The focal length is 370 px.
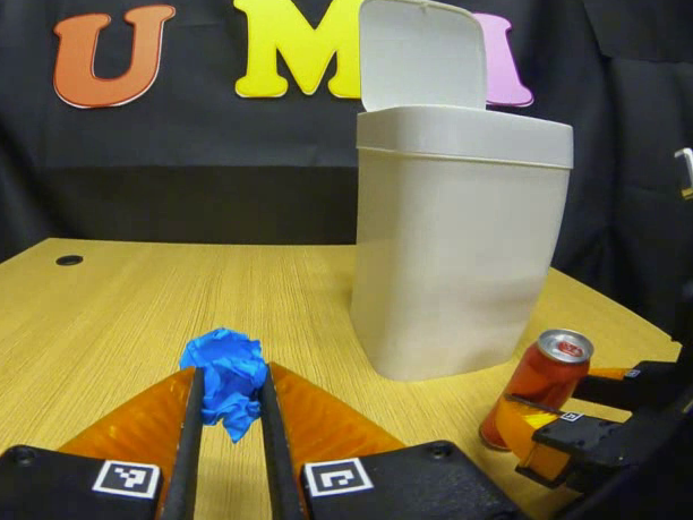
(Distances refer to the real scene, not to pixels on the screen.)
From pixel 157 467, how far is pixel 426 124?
261 mm

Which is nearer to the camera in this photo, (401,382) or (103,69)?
(401,382)

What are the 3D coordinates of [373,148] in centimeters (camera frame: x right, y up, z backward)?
(2.9, 11.7, -33.0)

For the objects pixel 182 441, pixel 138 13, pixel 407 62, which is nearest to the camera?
pixel 182 441

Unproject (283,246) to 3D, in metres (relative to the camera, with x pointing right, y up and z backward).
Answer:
(-0.119, 0.029, -0.683)

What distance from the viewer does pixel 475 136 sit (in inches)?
9.52

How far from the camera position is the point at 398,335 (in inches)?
12.43

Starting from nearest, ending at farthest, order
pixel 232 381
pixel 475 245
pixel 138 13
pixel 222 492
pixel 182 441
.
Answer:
pixel 182 441 → pixel 232 381 → pixel 222 492 → pixel 475 245 → pixel 138 13

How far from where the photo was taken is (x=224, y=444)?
0.23 metres

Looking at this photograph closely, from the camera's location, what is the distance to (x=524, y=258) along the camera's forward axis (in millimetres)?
297

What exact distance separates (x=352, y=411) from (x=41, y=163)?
0.80 metres

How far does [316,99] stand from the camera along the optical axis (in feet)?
2.22

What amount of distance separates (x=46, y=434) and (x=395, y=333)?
1.002 feet

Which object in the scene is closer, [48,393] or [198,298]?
[48,393]

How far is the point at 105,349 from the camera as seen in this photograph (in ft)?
0.99

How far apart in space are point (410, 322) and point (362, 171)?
18.3 cm

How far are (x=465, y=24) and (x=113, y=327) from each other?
24.60 inches

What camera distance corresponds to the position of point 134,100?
1.834 ft

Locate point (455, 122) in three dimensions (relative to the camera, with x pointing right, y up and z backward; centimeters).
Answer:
(8.5, 10.5, -23.7)

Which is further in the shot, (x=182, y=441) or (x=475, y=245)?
(x=475, y=245)

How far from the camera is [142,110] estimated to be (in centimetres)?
57.2

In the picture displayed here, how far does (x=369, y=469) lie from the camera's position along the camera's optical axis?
76 mm

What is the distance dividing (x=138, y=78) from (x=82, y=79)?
0.430ft
